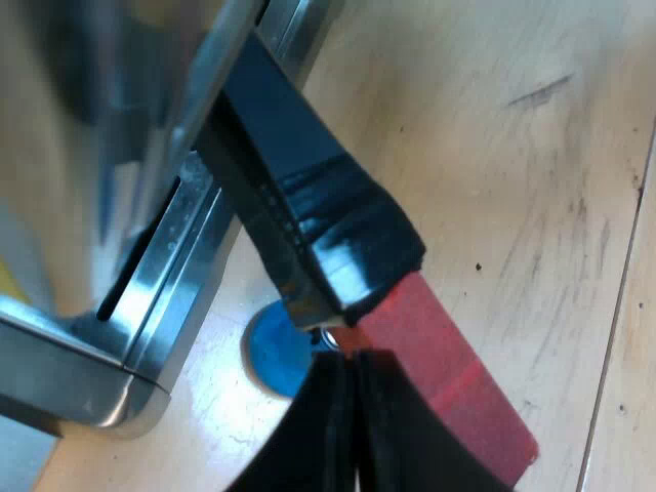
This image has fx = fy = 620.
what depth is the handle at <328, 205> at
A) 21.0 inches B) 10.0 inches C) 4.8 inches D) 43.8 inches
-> C
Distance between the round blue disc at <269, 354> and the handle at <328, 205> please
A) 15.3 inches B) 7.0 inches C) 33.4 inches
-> B
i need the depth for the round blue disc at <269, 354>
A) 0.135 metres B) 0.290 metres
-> B
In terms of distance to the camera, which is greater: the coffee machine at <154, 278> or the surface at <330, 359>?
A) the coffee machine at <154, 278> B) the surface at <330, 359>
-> A
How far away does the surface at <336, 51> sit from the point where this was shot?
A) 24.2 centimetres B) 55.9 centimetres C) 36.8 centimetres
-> C
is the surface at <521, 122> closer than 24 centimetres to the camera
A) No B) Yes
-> A
